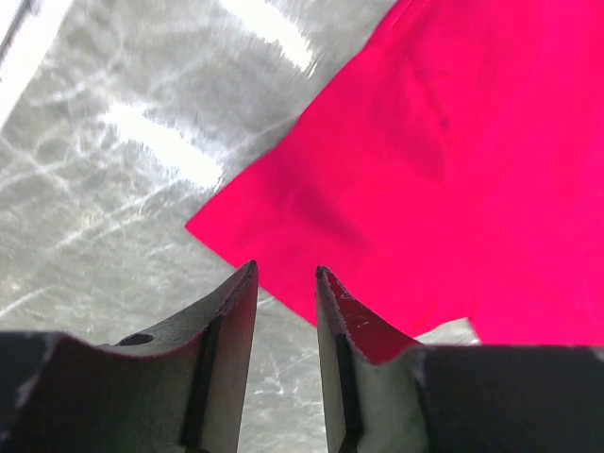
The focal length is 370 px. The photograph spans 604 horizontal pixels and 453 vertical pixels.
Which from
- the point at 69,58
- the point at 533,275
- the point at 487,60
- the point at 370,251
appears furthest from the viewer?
the point at 533,275

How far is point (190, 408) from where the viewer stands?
0.06 m

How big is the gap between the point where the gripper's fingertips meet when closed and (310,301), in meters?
0.13

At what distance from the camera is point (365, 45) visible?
20.8cm

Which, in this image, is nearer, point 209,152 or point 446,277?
point 209,152

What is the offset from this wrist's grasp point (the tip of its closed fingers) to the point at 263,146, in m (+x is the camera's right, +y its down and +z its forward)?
(-0.017, -0.068, 0.076)

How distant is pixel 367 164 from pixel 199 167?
105 mm

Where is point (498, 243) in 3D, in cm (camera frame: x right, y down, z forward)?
(14.6, 1.0, 27.0)

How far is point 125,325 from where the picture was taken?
0.27 meters

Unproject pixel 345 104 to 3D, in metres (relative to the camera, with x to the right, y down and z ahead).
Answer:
(0.027, -0.074, 0.219)

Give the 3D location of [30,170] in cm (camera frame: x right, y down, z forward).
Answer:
(-16.0, -3.5, 21.7)

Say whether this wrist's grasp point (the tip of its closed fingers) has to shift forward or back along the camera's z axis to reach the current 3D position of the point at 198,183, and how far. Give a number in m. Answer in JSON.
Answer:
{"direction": "forward", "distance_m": 0.081}

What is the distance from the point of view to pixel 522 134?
0.781 ft

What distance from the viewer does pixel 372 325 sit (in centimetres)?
8.7

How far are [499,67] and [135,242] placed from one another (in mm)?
252

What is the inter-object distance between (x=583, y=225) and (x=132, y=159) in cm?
31.8

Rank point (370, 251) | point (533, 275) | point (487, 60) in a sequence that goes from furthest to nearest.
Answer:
point (533, 275) > point (370, 251) > point (487, 60)

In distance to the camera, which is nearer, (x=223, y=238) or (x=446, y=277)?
(x=223, y=238)

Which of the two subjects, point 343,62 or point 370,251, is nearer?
point 343,62

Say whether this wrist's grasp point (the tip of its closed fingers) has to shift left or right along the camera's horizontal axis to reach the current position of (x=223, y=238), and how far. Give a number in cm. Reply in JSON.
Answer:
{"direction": "left", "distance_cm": 4.6}

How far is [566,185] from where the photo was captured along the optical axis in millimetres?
257

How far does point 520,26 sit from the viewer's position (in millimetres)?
212

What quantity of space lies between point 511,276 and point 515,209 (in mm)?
57

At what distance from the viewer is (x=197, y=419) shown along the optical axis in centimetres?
6.5

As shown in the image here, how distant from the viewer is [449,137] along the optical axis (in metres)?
0.23

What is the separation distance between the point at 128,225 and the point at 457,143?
21.7cm

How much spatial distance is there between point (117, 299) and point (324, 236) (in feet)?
0.50
